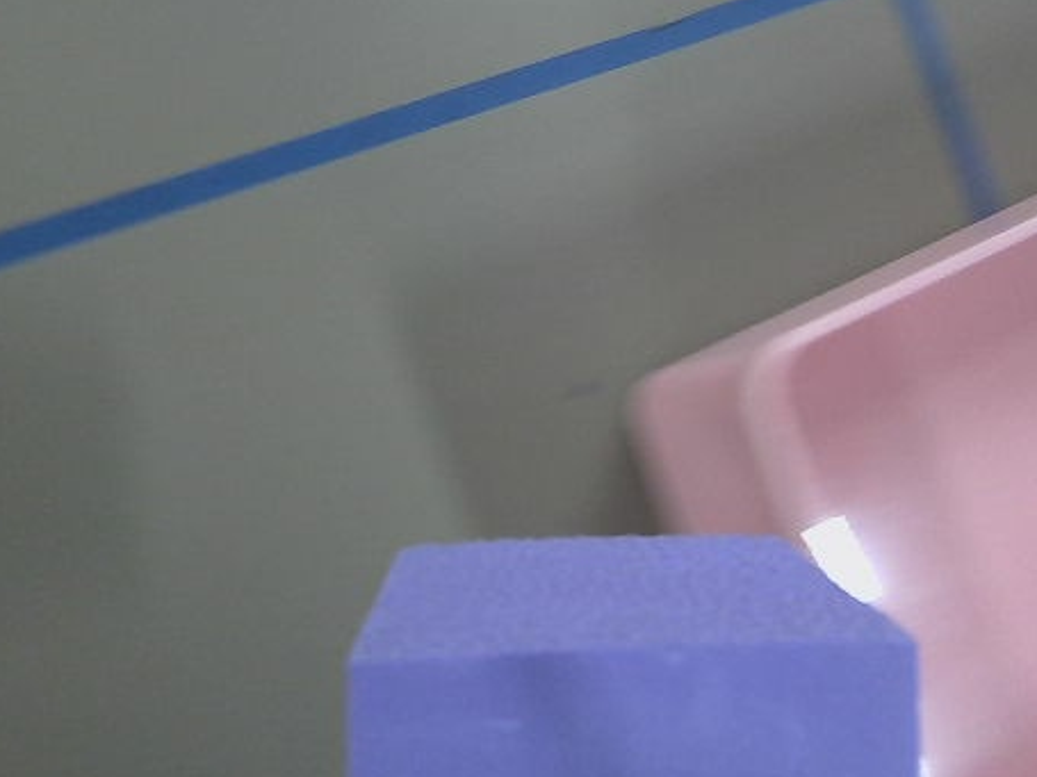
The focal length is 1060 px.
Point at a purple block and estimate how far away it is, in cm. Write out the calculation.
Pixel: (630, 666)
Edges: (352, 663), (915, 663)
Span in pixels = 915 - 352 = 563 px
True span ≈ 5.9 cm
Depth = focal length × true span / span in pixels = 1060 × 5.9 / 563 = 11.1 cm
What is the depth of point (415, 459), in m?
0.337
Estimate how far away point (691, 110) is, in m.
0.392
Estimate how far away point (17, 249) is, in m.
0.302
